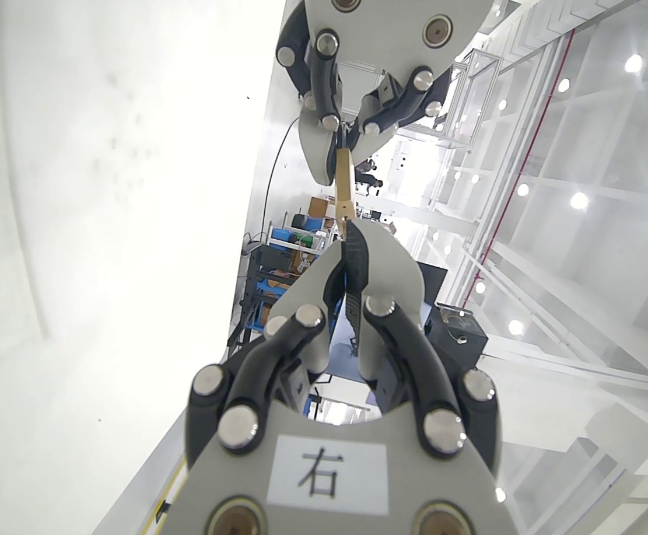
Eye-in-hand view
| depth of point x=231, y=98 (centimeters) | 34.9 |
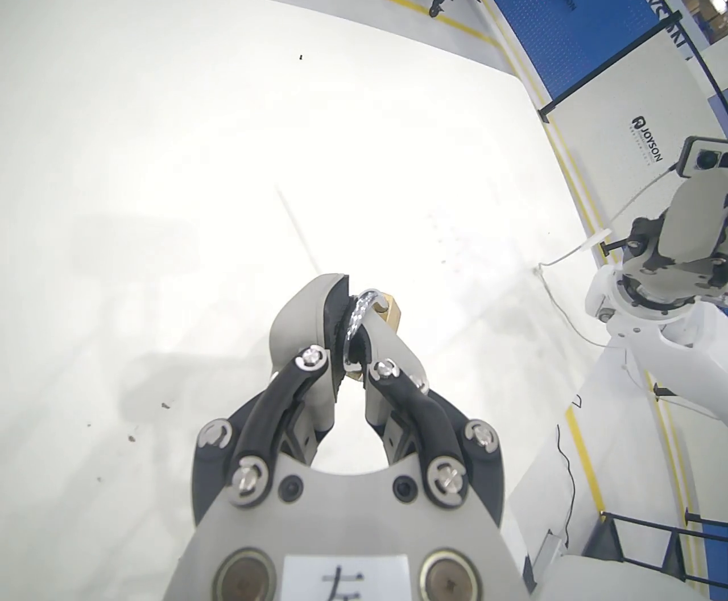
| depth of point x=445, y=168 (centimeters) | 34.3 |
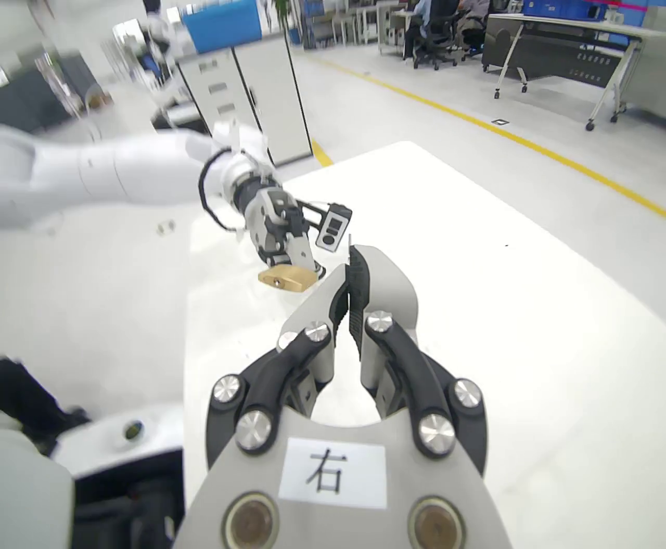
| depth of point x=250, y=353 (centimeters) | 35.3 |
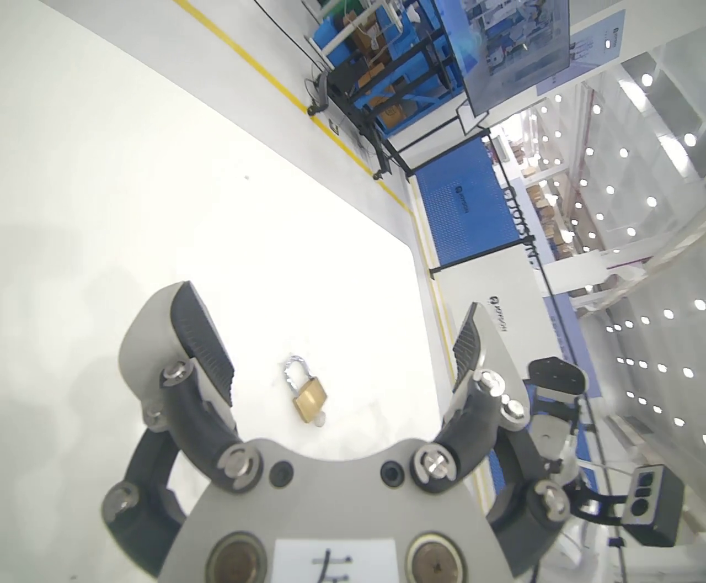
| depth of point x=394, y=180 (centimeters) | 322.6 |
